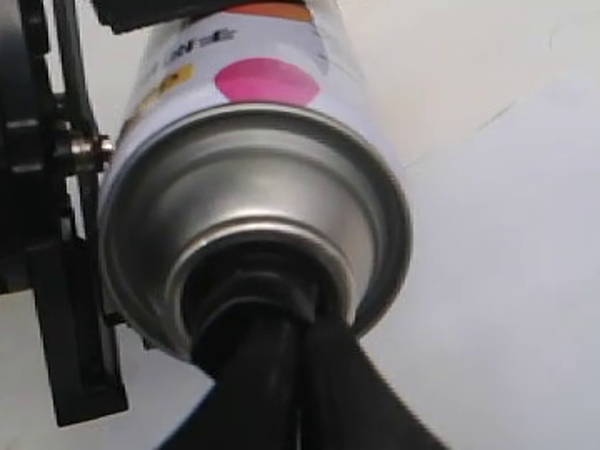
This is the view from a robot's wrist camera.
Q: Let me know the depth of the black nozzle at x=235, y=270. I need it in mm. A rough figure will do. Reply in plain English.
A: The camera is 129 mm from the black nozzle at x=235, y=270.
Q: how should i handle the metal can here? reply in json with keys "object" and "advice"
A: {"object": "metal can", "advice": "hold it firmly around the body without squeezing too hard, and keep it away from heat in case it's pressurised"}
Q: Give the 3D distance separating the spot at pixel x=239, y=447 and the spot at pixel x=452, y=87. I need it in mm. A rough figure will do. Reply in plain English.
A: roughly 280 mm
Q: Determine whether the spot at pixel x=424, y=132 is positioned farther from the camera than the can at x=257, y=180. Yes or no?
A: yes
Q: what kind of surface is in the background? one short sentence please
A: it's a plain, pale whitish surface.
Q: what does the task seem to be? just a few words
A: gripping or handling a can
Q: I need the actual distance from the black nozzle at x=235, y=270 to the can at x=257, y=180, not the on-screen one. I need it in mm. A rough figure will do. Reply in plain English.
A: It's about 17 mm.
